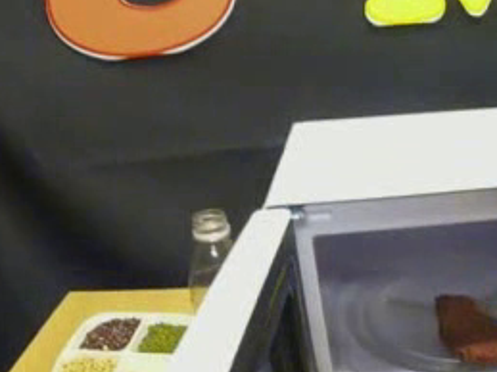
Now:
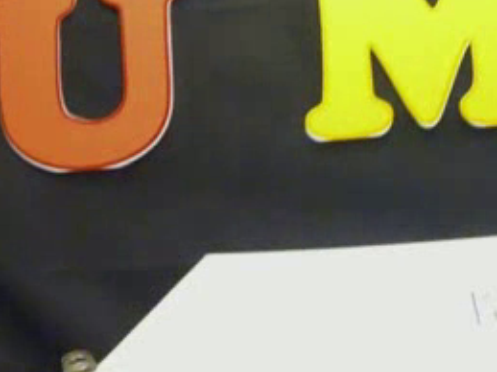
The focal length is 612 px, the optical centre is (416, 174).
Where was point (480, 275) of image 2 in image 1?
out of view
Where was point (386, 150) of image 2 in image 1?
[437, 35]
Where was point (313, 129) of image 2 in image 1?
[373, 14]
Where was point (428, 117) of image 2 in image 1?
[476, 7]
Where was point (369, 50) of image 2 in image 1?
out of view
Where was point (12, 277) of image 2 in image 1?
[54, 174]
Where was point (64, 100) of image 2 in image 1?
out of view
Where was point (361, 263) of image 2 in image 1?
[462, 121]
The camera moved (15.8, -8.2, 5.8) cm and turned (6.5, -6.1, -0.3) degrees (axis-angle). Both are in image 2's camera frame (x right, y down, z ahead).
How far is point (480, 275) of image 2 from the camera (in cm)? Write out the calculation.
Same point in image 1: out of view, so can't triangulate
Depth ≈ 48.3 cm
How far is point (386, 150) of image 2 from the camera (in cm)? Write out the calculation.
Same point in image 1: (437, 35)
Lens distortion: too large to triangulate
Depth ≈ 78.4 cm
